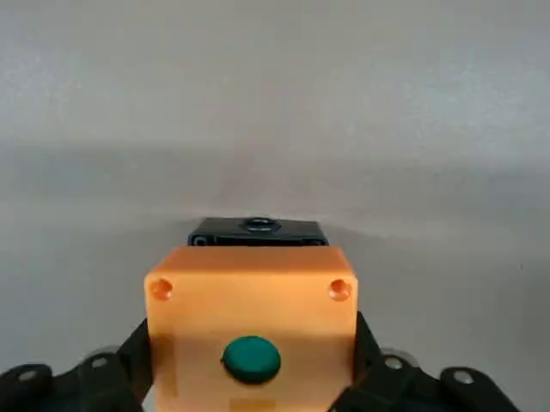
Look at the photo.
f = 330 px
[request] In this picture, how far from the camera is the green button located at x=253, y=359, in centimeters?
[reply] Around 12.0 centimeters
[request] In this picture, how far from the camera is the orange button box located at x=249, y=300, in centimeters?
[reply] Around 11.6 centimeters
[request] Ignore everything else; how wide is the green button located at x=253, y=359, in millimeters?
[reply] Around 21 millimeters
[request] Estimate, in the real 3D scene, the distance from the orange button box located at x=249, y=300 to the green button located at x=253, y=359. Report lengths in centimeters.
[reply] Around 2.3 centimeters
